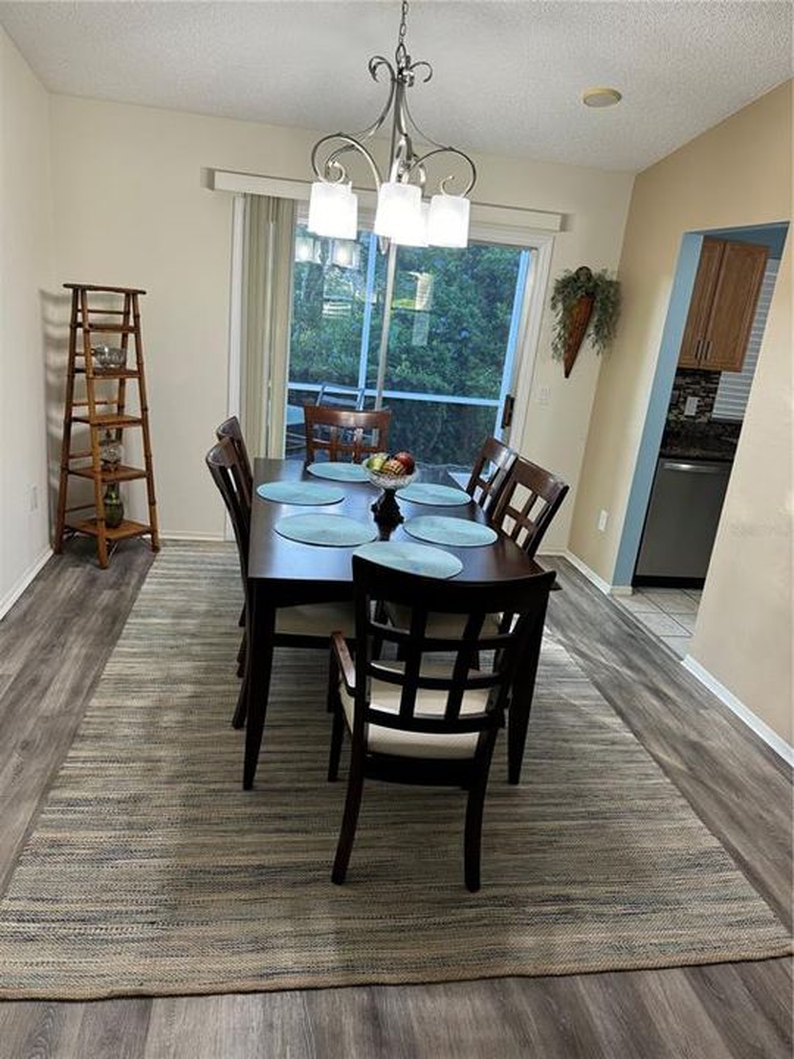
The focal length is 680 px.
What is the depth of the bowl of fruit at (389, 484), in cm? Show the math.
Edges: (379, 453), (389, 536)
Actual size ≈ 31.8 cm
Apparent size = sqrt((389 - 379)^2 + (536 - 453)^2) = 84 px
Depth = focal length * actual size / apparent size = 680 * 31.8 / 84 = 257.4 cm
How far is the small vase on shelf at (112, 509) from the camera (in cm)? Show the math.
Edges: (112, 483), (115, 528)
Actual size ≈ 27.0 cm
Apparent size = sqrt((115 - 112)^2 + (528 - 483)^2) = 45 px
Depth = focal length * actual size / apparent size = 680 * 27.0 / 45 = 408.0 cm
